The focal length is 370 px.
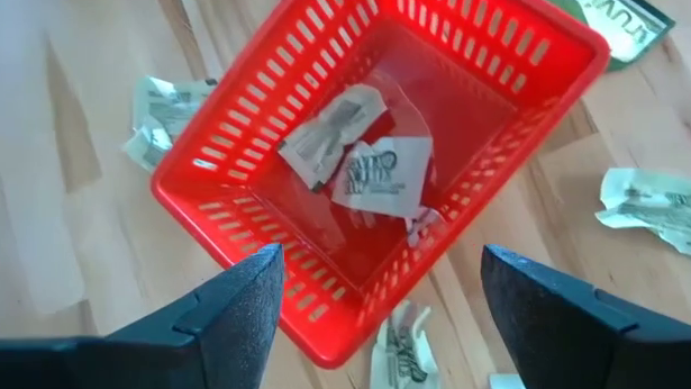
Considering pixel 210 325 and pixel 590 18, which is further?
pixel 590 18

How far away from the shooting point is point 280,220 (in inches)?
7.98

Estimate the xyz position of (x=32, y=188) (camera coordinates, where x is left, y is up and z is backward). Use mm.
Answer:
(218, 4, -257)

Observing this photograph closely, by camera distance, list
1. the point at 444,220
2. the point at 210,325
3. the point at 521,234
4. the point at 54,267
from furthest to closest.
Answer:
the point at 54,267
the point at 521,234
the point at 444,220
the point at 210,325

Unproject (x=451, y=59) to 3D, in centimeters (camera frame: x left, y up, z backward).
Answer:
(-5.3, 6.8, -18.4)

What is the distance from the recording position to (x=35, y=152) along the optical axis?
10.15 inches

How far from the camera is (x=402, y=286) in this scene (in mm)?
140

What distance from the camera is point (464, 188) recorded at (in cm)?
16.5

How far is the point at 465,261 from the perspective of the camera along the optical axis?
0.593 feet

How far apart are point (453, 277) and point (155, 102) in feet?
0.676

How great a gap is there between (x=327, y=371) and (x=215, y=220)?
100 mm

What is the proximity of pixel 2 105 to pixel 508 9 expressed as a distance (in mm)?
337

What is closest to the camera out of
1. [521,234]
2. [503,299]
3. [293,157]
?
[503,299]

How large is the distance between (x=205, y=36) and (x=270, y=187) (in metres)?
0.106

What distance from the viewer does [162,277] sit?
22.6cm

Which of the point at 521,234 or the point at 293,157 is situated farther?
the point at 293,157

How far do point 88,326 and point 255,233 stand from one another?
5.95 inches

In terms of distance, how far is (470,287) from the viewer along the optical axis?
7.06 inches

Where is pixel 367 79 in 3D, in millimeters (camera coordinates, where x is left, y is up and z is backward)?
(-12, 61, -195)

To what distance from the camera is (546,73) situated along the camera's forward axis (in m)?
0.144

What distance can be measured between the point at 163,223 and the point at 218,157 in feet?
0.255

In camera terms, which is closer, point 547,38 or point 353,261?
point 547,38

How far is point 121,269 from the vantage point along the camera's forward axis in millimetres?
234
